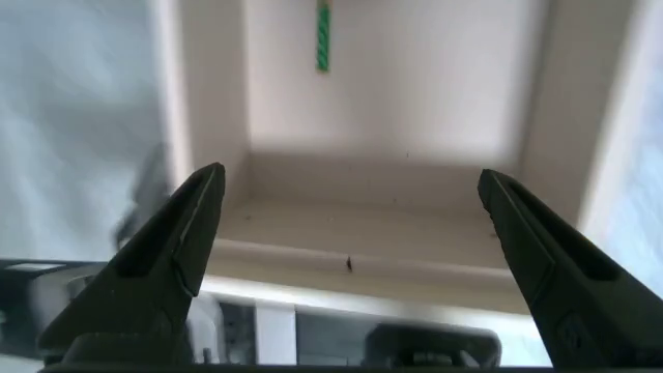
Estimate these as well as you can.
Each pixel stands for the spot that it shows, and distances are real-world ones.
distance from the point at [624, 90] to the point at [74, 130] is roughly 1083 mm
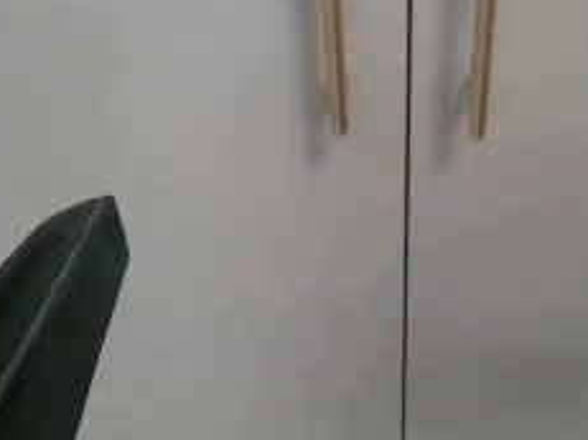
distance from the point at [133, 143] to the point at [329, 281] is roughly 157 mm
